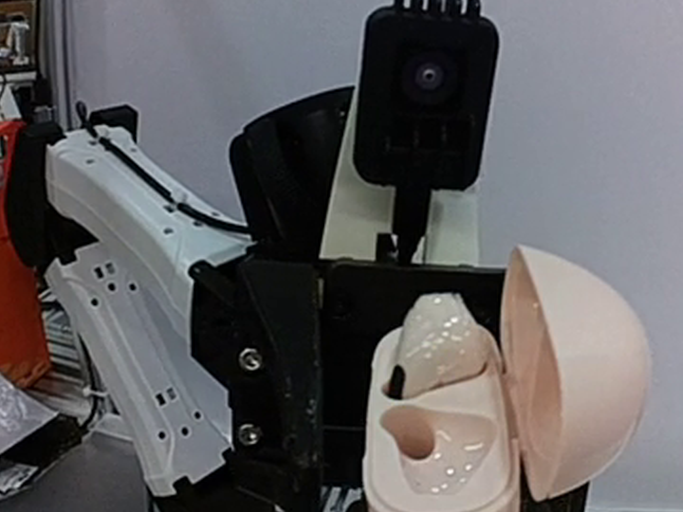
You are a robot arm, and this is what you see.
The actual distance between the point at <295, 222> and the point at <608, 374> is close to 0.20 m.
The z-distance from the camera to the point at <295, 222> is 0.26 m.
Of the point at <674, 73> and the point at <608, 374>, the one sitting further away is the point at <674, 73>.
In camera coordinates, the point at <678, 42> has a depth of 0.46 m.
